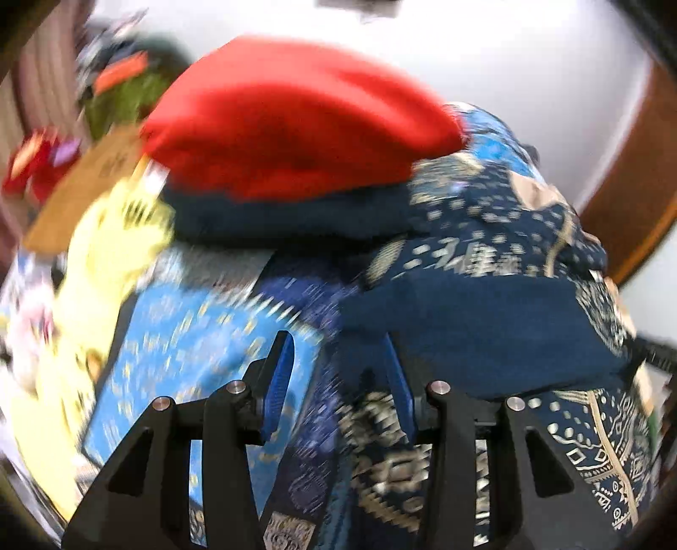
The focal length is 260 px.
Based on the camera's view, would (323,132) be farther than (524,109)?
No

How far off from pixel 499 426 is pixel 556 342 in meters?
0.168

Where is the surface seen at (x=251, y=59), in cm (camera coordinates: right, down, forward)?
(-6.1, -15.0, 12.8)

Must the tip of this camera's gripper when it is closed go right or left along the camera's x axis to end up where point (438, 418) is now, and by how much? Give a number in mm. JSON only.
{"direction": "right", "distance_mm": 30}

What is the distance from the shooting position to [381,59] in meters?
0.992

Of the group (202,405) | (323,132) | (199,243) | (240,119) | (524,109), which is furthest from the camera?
(524,109)

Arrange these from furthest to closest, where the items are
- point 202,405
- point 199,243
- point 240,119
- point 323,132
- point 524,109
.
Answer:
point 524,109
point 199,243
point 323,132
point 240,119
point 202,405

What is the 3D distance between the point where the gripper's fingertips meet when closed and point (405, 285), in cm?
8.6

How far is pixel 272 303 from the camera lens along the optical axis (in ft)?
0.745

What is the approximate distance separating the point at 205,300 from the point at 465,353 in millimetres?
217

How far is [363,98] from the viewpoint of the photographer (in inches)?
5.51

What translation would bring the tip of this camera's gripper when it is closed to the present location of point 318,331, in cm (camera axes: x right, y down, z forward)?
(-1.9, 2.0, 11.2)

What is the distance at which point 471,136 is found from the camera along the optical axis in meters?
0.468

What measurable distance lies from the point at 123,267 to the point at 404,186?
0.298m

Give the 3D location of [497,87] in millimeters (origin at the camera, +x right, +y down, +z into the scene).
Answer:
(901, -1054, 982)

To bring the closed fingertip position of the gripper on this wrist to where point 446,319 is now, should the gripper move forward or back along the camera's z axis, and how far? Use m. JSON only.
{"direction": "forward", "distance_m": 0.045}

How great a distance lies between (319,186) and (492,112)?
5.199 ft

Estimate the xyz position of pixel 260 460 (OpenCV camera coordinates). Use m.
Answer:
(-0.058, 0.138, 0.148)

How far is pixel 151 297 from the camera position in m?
0.198

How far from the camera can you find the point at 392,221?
0.222 m

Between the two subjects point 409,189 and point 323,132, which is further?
point 409,189

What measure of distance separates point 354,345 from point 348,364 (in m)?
0.014

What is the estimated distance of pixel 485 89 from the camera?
101.0 centimetres

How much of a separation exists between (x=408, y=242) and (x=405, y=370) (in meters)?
0.162

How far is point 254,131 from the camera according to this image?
0.131m

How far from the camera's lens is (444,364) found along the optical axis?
160mm

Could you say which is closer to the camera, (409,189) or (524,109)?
(409,189)
